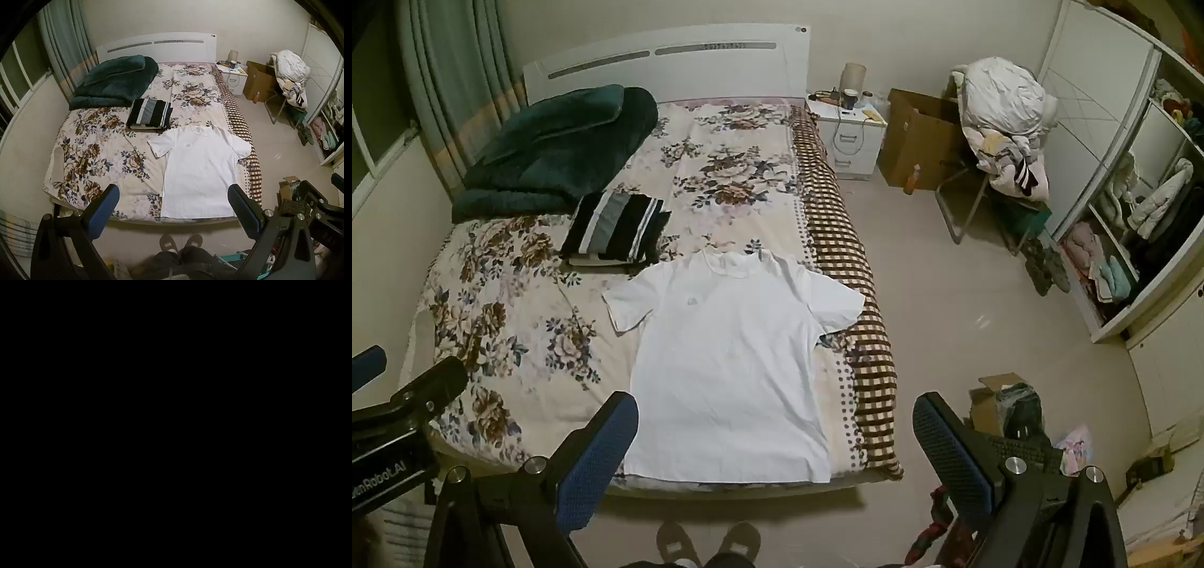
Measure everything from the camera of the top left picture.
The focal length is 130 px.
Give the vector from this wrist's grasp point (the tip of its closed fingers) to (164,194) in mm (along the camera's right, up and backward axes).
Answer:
(-43, -210, -537)

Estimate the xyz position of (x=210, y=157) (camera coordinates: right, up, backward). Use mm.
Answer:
(225, -57, -774)

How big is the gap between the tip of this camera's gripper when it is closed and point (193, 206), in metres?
0.585

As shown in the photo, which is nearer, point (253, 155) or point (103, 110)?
point (253, 155)

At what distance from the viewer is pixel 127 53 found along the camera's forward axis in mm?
1419

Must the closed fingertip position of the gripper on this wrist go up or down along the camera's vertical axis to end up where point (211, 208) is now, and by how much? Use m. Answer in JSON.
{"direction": "down", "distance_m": 0.285}

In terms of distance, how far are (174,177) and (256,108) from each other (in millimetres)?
1876

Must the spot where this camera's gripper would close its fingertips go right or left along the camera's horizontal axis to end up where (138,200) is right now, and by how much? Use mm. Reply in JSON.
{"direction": "left", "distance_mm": 187}

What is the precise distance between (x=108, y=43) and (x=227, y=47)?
5.542 feet

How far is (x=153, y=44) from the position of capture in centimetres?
134.3

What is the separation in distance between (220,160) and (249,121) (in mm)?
1244

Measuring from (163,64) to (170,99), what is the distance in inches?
31.00

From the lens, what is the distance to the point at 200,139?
84.2 centimetres

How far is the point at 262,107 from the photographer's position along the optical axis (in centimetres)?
177.7

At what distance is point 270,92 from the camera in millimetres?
1555

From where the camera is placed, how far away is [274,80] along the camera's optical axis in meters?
1.332

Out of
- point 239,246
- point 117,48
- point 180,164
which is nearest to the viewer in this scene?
point 180,164

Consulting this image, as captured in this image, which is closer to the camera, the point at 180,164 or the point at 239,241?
the point at 180,164

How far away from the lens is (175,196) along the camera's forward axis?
66.4cm

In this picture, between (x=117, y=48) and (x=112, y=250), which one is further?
(x=117, y=48)

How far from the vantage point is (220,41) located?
1.301 m

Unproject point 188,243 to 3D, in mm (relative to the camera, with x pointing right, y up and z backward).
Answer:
(130, -823, -927)

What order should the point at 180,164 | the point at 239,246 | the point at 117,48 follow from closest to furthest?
the point at 180,164, the point at 239,246, the point at 117,48

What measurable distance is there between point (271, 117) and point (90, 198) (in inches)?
93.89

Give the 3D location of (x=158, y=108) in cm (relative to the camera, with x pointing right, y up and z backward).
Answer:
(-9.7, 26.1, -85.8)

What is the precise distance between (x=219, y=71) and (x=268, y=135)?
109.4 centimetres

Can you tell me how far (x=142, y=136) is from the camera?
87.1 centimetres
